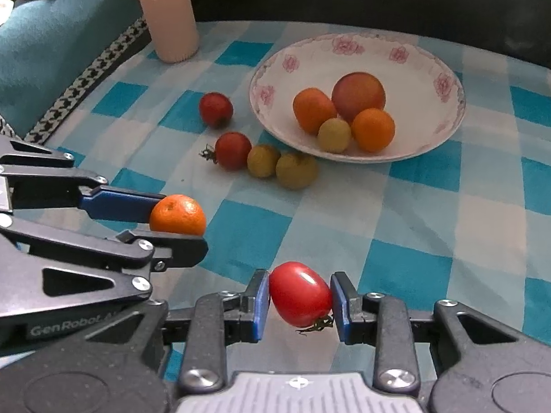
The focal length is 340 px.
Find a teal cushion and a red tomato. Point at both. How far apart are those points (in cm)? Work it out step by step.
Teal cushion: pixel (35, 33), depth ≈ 24.5 cm
Red tomato: pixel (299, 293), depth ≈ 13.1 cm
Gap in the image plane ≈ 36.1 cm
Depth gap = 24.5 - 13.1 = 11.4 cm
Straight-line distance = sqrt(gap in the image plane^2 + depth gap^2) = sqrt(36.1^2 + 11.4^2) = 37.9 cm
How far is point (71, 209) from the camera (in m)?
0.251
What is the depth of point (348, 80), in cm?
24.9
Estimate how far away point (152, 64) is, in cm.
37.7
